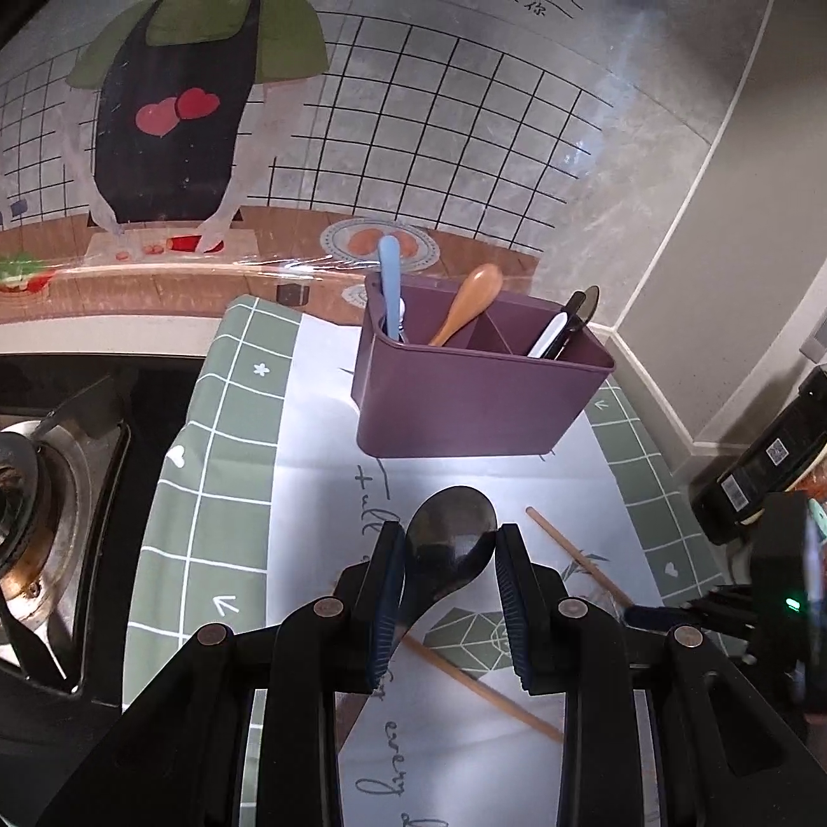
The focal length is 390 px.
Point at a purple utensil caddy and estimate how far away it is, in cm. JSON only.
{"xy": [472, 408], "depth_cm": 27.1}
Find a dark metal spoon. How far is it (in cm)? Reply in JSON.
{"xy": [453, 532], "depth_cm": 12.4}
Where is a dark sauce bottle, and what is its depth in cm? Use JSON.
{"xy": [784, 446], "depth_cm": 26.3}
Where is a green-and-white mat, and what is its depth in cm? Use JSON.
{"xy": [218, 484], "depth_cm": 22.1}
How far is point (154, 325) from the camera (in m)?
0.304
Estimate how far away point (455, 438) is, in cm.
29.4
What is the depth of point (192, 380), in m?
0.270
